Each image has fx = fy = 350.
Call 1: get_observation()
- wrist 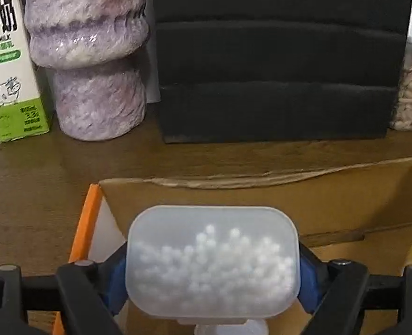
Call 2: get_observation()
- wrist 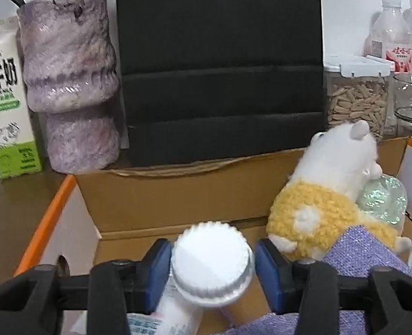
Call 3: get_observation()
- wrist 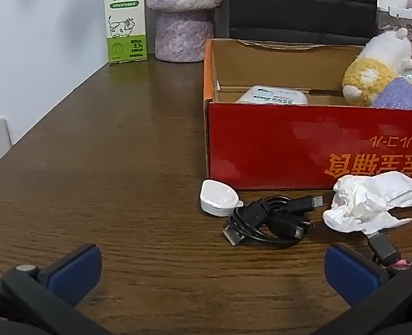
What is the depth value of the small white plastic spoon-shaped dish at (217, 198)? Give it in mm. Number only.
235
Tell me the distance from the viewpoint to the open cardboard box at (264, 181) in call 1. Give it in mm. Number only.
219
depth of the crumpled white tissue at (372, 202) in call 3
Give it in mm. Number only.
213
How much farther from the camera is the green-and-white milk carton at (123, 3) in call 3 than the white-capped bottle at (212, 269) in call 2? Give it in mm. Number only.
410
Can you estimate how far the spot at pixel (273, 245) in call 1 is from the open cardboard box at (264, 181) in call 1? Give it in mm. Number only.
100
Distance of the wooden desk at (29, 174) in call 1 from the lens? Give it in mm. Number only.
338
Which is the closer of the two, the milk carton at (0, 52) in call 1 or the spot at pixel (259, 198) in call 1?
spot at pixel (259, 198) in call 1
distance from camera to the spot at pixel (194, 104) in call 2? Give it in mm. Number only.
433
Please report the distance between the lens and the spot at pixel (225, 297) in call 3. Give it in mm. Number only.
180
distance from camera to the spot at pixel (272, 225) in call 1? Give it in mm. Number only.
127
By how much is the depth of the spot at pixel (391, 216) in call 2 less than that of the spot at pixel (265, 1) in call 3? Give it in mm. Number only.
278
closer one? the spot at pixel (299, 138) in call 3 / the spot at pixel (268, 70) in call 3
spot at pixel (299, 138) in call 3
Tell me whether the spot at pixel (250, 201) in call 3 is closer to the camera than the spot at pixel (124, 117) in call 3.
yes
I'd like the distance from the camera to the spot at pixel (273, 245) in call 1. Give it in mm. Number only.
121
